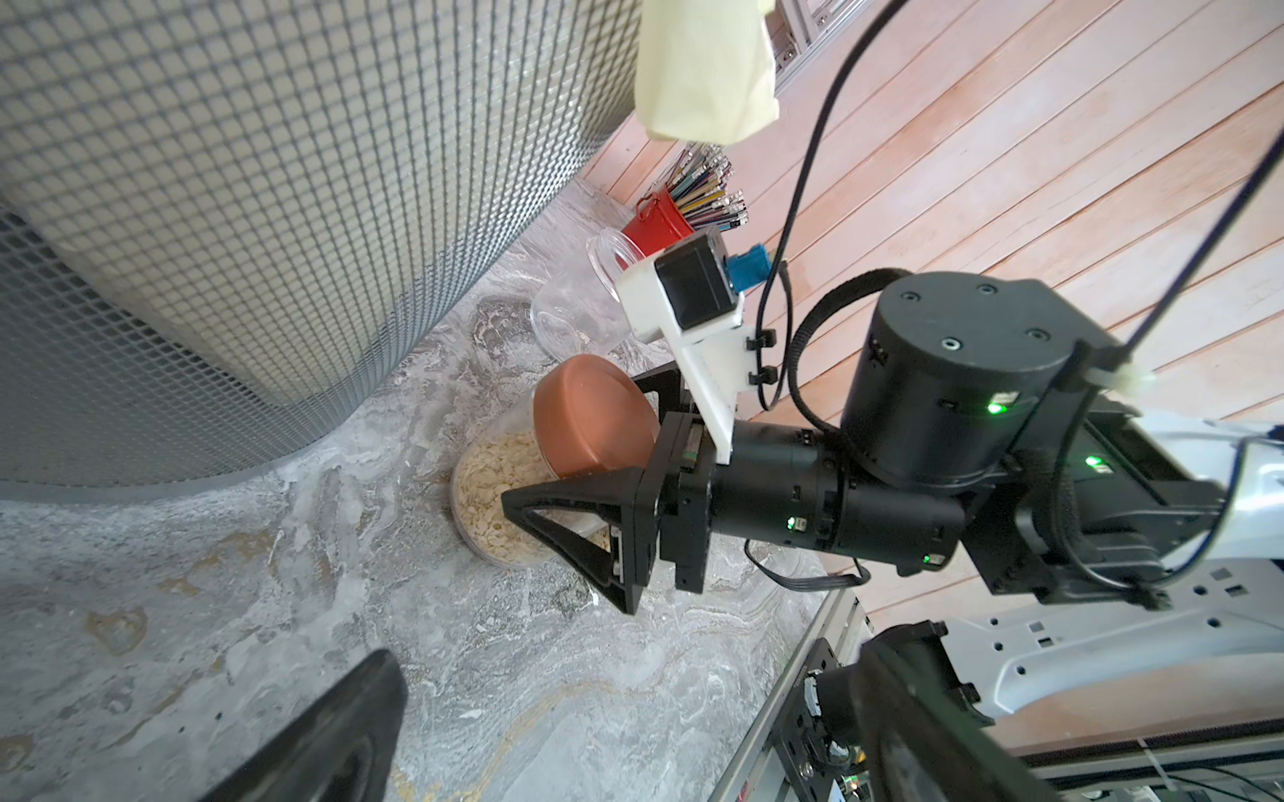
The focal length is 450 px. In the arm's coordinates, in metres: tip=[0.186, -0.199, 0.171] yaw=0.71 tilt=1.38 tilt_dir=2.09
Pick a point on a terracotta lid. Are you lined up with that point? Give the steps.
Terracotta lid: pixel (594, 418)
Where the gripper would land if it went straight down: (335, 788)
Error right in the image ≈ 0.025 m
Error up in the image ≈ 0.129 m
Image right, in the arm's axes = (cos(yaw), sin(yaw)) = (cos(0.71), sin(0.71)) = (0.758, 0.652)
Image up, in the arm's axes = (-sin(yaw), cos(yaw)) = (-0.652, 0.758)
Move = error right * image right + error up * image up = 0.025 * (0.758, 0.652) + 0.129 * (-0.652, 0.758) = (-0.065, 0.114) m
Goal = tip + move = (0.186, -0.199) + (-0.065, 0.114) = (0.121, -0.085) m
Distance to move = sqrt((-0.065)^2 + 0.114^2) = 0.131 m
Lined up (within 0.02 m)? 0.131 >= 0.02, so no
